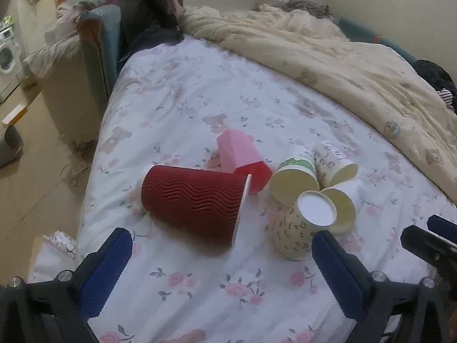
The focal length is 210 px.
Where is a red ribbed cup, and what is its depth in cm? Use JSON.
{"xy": [201, 203], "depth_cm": 21.8}
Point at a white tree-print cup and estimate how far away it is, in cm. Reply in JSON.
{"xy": [333, 167], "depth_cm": 29.6}
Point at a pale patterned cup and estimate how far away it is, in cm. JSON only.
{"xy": [312, 213], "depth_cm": 22.2}
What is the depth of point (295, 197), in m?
0.294
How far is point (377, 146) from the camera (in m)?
0.419
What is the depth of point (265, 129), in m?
0.427
